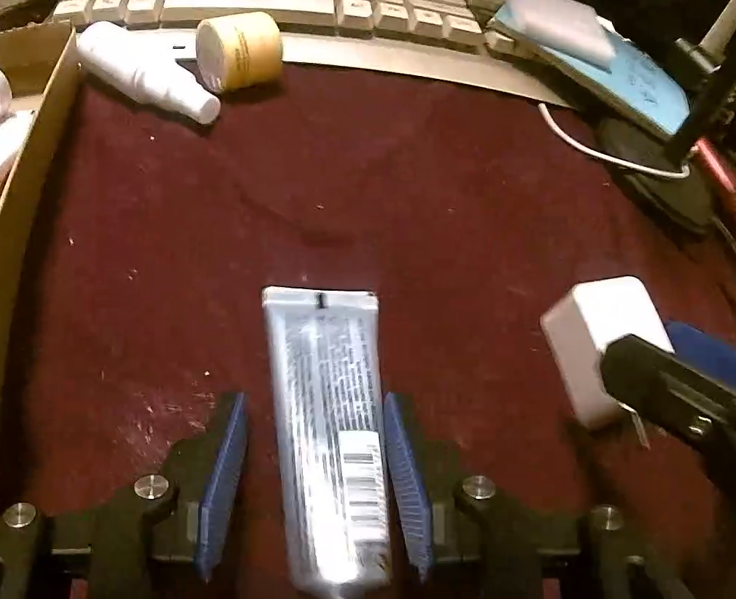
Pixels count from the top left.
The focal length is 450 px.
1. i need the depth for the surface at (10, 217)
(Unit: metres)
0.109m.
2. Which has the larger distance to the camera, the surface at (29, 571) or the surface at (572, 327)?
The surface at (572, 327).
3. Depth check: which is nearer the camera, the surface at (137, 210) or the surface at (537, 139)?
The surface at (137, 210).
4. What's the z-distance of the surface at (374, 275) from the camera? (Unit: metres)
0.164m.
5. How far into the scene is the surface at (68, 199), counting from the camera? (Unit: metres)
0.149m.
